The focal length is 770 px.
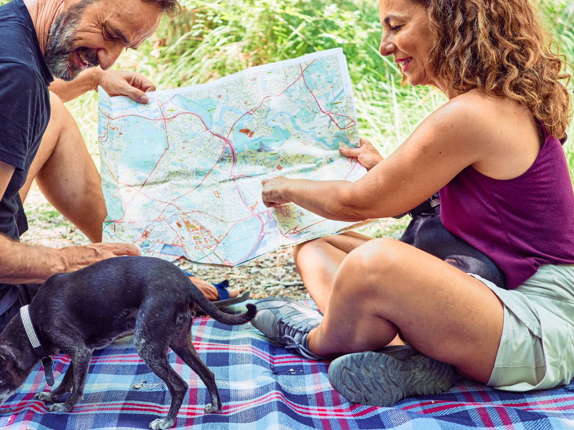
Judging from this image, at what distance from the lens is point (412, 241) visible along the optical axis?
298cm

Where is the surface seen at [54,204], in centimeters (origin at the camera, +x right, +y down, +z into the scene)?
(-107, -5, 347)

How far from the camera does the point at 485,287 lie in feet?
7.94

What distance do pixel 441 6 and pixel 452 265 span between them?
0.85 metres

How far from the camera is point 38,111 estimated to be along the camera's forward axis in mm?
2460

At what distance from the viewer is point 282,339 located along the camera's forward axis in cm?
301

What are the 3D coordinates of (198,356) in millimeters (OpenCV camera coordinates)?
(-297, 476, 2565)

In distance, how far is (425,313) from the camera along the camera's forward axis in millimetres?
2355

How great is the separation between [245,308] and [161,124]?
882 mm

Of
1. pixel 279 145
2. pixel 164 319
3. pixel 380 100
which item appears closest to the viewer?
pixel 164 319

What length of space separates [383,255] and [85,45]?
1.24 meters

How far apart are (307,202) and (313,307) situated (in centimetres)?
68

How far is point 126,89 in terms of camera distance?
3.27 m

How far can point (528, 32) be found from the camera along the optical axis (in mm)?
2606

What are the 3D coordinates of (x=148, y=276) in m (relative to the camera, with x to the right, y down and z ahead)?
(-0.43, 0.19, 2.34)

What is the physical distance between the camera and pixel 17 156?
2.36 metres

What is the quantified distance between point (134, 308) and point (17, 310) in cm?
74

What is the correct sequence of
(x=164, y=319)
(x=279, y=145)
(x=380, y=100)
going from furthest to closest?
(x=380, y=100)
(x=279, y=145)
(x=164, y=319)

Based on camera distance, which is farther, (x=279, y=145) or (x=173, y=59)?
(x=173, y=59)

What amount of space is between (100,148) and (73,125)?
0.33 meters

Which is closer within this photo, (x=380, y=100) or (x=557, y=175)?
(x=557, y=175)

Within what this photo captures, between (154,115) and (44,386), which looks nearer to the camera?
(44,386)

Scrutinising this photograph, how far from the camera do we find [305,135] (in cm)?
317
